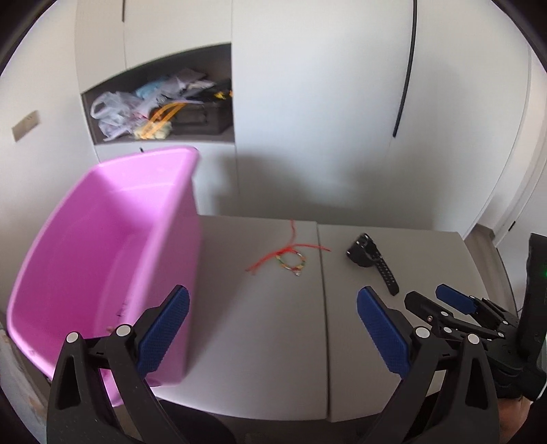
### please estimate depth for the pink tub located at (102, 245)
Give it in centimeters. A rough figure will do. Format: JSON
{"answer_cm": 31}

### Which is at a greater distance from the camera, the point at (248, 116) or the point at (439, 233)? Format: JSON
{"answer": "point at (248, 116)"}

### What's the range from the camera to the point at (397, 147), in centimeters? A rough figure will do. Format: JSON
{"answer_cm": 53}

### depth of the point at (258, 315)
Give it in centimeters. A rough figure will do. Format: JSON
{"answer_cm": 31}

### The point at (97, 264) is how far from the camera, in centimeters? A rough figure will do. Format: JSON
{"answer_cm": 29}

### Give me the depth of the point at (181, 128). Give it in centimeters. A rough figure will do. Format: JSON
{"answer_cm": 75}

